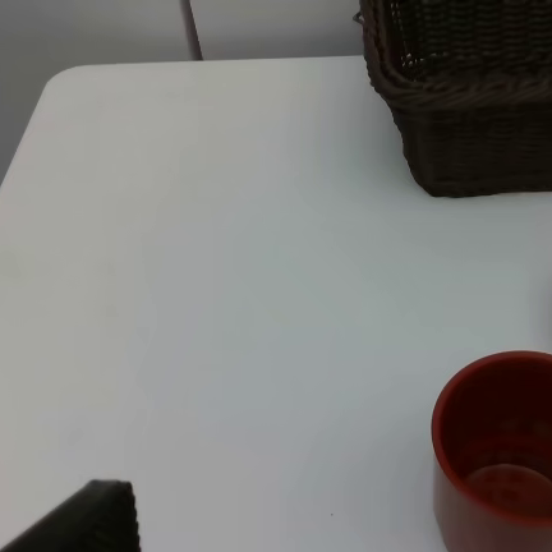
Where should a highlight box go to cover the red cup, right or left?
right
If you covered the half of the photo that does show the red cup, which half would stay visible, left or right?
left
